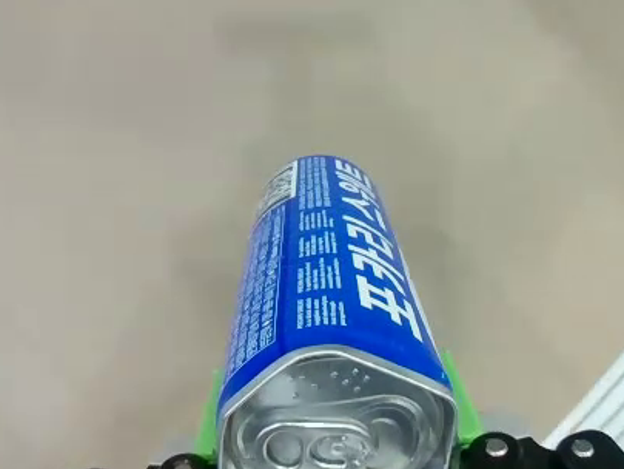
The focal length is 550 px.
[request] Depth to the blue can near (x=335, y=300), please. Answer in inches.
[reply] 4.7
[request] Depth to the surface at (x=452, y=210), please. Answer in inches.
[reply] 12.1
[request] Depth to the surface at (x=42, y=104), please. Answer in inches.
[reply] 11.1
